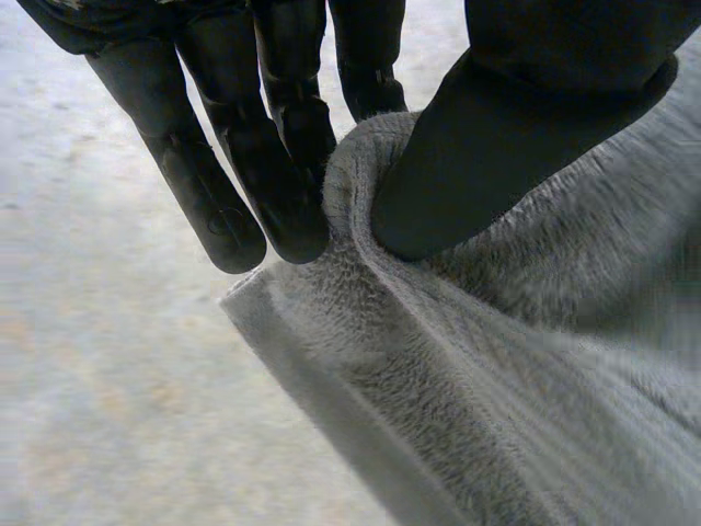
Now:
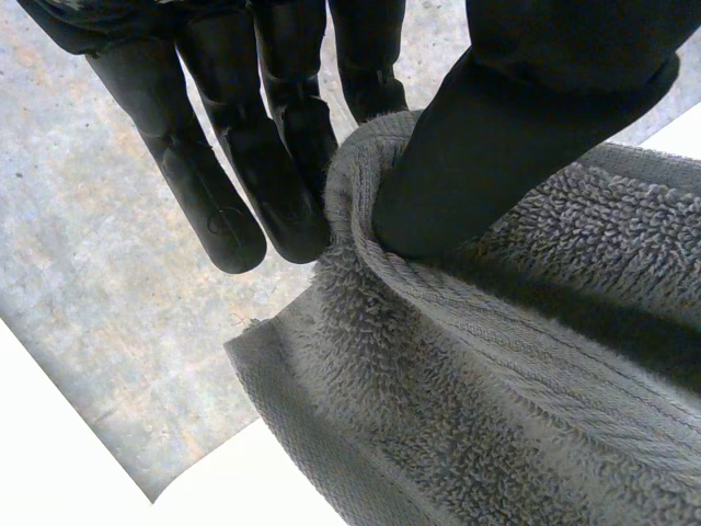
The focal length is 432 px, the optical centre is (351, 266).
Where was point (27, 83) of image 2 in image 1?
[10, 355]
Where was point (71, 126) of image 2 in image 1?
[51, 393]
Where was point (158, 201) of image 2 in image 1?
[141, 463]
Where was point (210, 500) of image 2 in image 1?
out of view
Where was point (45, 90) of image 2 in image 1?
[28, 359]
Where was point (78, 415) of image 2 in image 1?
out of view
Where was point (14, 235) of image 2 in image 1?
out of view
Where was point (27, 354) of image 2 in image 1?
out of view
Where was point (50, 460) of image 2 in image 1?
out of view
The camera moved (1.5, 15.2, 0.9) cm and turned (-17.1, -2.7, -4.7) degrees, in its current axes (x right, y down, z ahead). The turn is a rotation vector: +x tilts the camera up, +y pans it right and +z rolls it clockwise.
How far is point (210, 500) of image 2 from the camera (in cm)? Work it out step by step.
In image 1: out of view, so can't triangulate
Depth by eye ≈ 51.6 cm
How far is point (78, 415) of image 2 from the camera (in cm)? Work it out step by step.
In image 1: out of view, so can't triangulate
Depth by eye ≈ 58.7 cm
